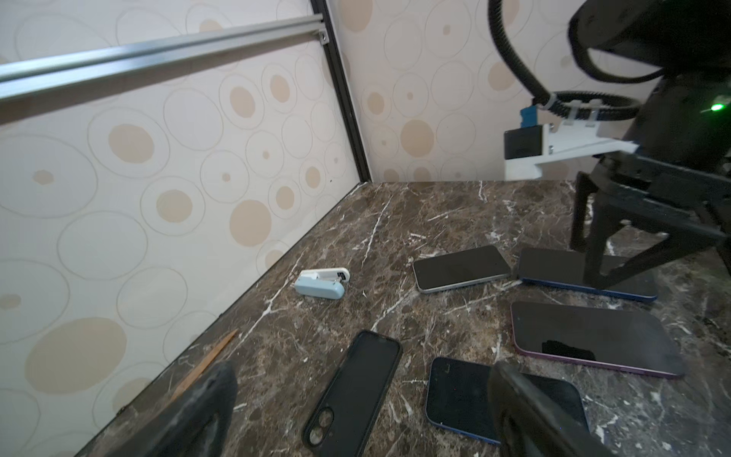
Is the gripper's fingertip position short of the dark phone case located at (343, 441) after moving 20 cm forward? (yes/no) No.
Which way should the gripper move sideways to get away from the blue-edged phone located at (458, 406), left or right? Left.
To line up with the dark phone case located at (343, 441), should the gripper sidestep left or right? Left.
